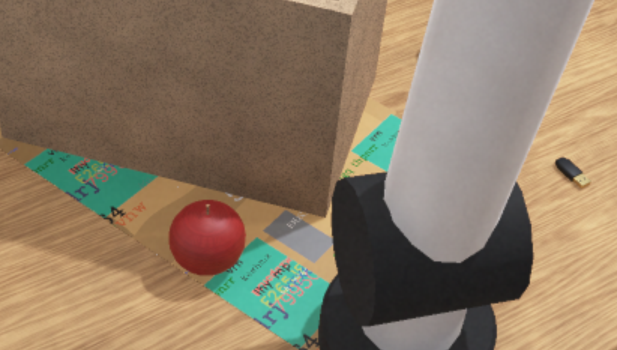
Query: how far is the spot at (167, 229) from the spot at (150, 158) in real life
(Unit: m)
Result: 0.069
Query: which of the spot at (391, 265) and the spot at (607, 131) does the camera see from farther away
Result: spot at (607, 131)
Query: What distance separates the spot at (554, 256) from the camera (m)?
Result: 0.870
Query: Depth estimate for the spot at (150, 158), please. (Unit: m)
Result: 0.888
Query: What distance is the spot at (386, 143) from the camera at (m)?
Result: 0.952
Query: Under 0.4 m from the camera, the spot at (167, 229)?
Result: No
